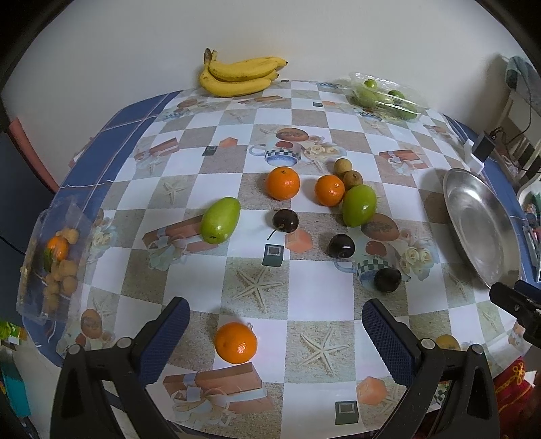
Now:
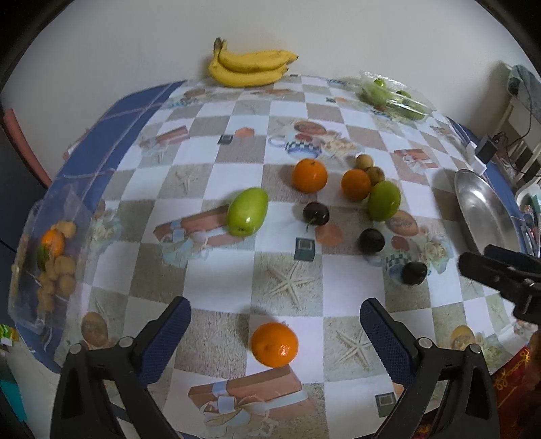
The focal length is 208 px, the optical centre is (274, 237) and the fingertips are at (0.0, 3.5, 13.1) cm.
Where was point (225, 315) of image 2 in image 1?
[198, 314]
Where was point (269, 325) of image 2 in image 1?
[230, 324]
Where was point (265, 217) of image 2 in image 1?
[236, 225]
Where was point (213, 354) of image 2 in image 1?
[186, 348]
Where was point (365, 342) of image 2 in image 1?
[330, 348]
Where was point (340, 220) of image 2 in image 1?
[312, 225]
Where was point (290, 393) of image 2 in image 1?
[251, 390]
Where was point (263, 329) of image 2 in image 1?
[224, 328]
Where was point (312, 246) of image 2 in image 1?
[280, 252]
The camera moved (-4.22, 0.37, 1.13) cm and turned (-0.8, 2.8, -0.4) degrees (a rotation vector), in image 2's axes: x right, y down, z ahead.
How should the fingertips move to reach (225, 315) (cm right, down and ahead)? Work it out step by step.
Same point in image 1: (198, 314)
Lens distortion: too large to triangulate
Depth ≈ 17.6 cm
Right of the camera ≈ -4.4 cm
Down from the camera ≈ 7.1 cm
From the fingertips = (right, down, depth) - fingertips = (-4.4, 7.1, 17.6) - (0.0, 3.5, 13.1) = (-4.4, 3.6, 4.5) cm
Would the fingertips close on that exact spot? no
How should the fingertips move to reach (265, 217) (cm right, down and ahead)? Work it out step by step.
Same point in image 1: (236, 225)
Lens distortion: small
Corrected for the turn = (236, 225) rotated by (0.8, -2.8, 0.4) degrees = (225, 222)
Disparity in x = 225 - 265 = -40 px
Pixels from centre = 225 - 274 = -49 px
Depth = (focal length * move right - pixels from centre * move ahead) / disparity = (208 * (-4.22) - (-49) * 1.13) / (-40) = (-877.76 - (-55.37)) / (-40) = -822.39 / (-40) = 20.6 cm
Right of the camera = (x - centre x) * depth / focal length = (265 - 274) * 20.6 / 208 = -0.9 cm
Down from the camera = (y - centre y) * depth / focal length = (217 - 237) * 20.6 / 208 = -2.0 cm
From the fingertips = (right, down, depth) - fingertips = (-0.9, -2.0, 20.6) - (0.0, 3.5, 13.1) = (-0.9, -5.5, 7.5) cm
Would the fingertips close on that exact spot? no
